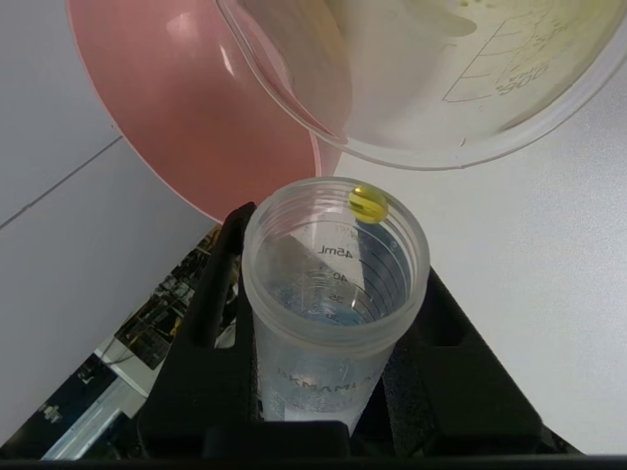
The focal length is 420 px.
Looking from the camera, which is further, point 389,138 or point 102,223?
point 102,223

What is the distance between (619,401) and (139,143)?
0.339 meters

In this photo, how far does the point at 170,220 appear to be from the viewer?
580 mm

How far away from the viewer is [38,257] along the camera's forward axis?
0.372 meters

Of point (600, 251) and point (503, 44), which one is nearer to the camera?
point (503, 44)

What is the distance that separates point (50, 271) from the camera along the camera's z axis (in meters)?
0.398

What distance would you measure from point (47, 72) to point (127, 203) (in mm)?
207

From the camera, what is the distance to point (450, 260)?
0.909 feet

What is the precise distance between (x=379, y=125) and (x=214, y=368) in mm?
187

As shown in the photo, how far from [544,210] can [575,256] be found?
3.2cm

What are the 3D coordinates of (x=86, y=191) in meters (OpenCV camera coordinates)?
(-0.213, -0.041, 0.377)

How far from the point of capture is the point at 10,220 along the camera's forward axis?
0.313 m

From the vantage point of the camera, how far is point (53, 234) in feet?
1.218

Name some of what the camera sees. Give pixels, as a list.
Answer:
- yellow-pigment test tube (332,307)

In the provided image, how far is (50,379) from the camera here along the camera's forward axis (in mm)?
526

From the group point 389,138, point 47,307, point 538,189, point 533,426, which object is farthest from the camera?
point 47,307

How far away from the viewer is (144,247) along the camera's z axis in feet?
1.823

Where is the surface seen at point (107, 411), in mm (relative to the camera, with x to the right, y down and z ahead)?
(-1073, 921, 2103)
